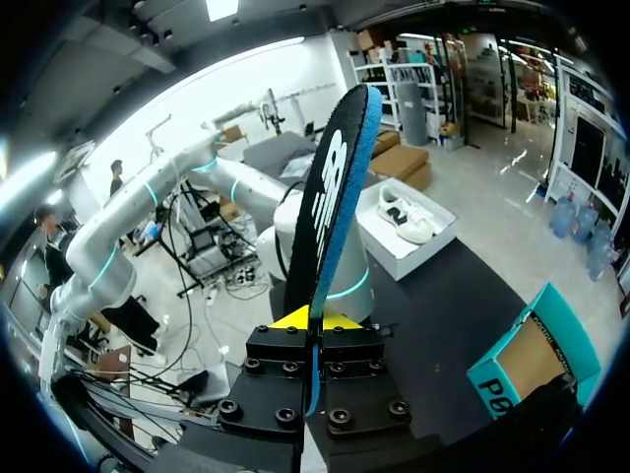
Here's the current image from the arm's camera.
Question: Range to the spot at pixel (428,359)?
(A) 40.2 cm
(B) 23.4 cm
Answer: (A)

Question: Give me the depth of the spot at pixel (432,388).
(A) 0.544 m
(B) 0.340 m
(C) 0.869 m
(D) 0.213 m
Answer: (B)

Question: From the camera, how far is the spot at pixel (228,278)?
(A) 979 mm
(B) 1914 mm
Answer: (B)

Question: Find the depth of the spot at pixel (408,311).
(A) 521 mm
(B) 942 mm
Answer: (A)

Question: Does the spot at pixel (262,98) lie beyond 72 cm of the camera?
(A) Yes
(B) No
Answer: (A)

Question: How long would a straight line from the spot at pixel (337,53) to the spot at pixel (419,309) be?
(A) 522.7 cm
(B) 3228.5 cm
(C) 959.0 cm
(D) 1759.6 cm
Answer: (A)

